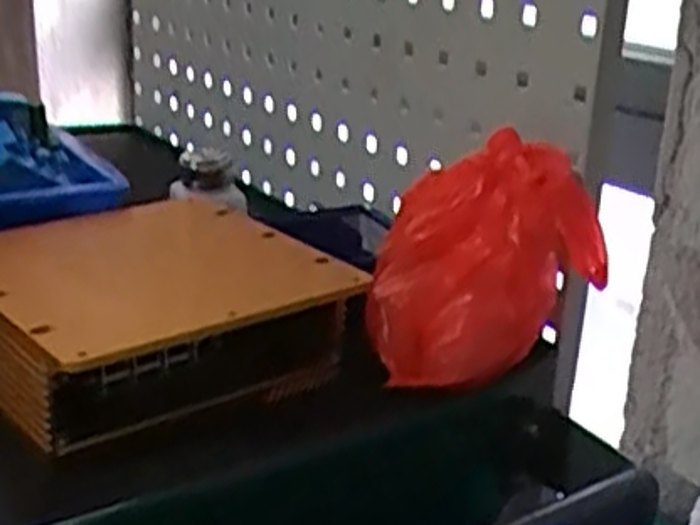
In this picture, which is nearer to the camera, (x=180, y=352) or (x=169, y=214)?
(x=180, y=352)

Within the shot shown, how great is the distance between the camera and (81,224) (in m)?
0.631

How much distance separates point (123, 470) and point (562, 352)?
0.275m

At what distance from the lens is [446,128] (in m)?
0.683

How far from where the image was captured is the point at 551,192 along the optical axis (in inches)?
20.62

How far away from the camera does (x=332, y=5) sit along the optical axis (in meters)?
0.736

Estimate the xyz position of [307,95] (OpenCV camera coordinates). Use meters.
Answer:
(-0.033, -0.130, 0.791)

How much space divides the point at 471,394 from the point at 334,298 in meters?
0.096

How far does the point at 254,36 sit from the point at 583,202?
1.282 feet

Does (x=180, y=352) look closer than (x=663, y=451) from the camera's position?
Yes

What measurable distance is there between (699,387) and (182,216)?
0.345 m

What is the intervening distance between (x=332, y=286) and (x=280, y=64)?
306 millimetres

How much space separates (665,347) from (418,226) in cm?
19.9

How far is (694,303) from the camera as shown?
635mm

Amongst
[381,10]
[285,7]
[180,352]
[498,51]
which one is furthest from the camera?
[285,7]

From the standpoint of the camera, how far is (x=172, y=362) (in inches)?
19.55

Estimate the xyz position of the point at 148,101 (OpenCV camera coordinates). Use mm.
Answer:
(-195, -156, 985)

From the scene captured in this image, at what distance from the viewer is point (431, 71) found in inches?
26.80

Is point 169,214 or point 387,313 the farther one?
point 169,214

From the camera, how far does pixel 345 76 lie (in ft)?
2.420

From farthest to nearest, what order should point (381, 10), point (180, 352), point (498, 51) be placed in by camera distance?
point (381, 10), point (498, 51), point (180, 352)

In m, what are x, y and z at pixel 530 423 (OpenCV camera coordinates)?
(0.107, 0.095, 0.603)

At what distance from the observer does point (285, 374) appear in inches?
22.10
